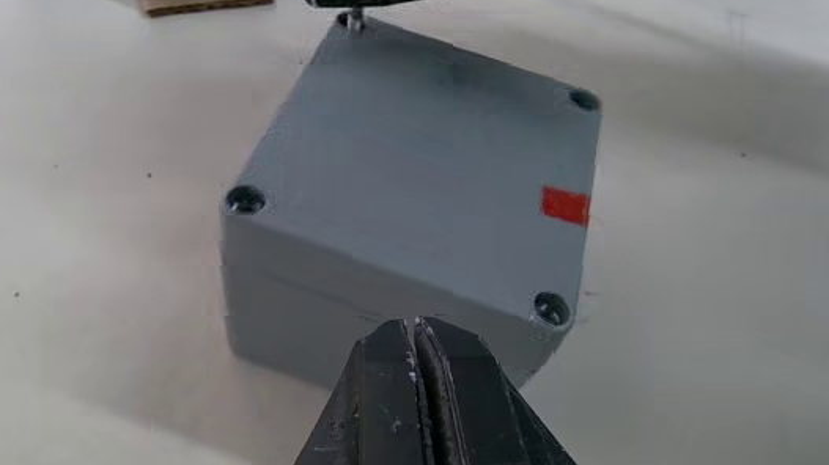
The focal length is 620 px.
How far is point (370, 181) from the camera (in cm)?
12.7
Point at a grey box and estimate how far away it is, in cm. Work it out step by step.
Location: (417, 181)
Edge pixels: (246, 168), (579, 278)
Apparent size = sqrt((579 - 246)^2 + (278 - 168)^2) = 351 px
True size: about 6.9 cm
Depth = focal length * true size / apparent size = 620 * 6.9 / 351 = 12.2 cm
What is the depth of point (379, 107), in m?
0.136
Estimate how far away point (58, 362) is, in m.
0.157
